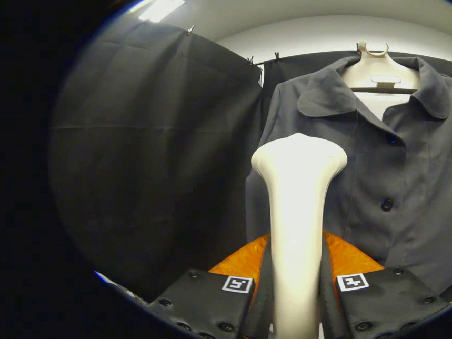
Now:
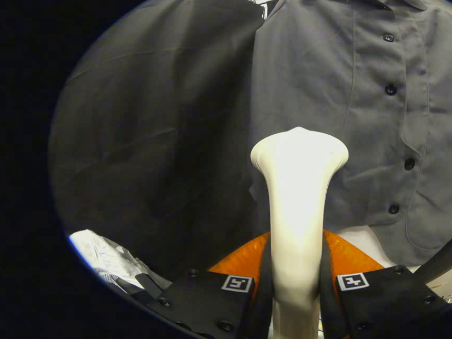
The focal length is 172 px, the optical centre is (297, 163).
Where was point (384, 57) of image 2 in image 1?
[377, 229]
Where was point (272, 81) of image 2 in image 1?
hidden
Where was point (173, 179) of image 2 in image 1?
[173, 260]
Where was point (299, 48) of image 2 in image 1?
hidden
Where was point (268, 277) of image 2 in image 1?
on the gripper
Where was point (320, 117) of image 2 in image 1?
hidden
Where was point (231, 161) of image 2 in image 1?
[227, 246]
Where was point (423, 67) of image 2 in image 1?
[415, 231]
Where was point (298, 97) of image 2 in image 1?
hidden
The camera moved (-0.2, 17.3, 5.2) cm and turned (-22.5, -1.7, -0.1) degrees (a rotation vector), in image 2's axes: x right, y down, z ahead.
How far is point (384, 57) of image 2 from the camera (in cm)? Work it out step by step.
Same point in image 1: (377, 229)
Lens distortion: too large to triangulate
Depth ≈ 15.9 cm
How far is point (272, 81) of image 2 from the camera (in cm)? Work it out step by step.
Same point in image 1: hidden, so can't triangulate
Depth ≈ 21.4 cm
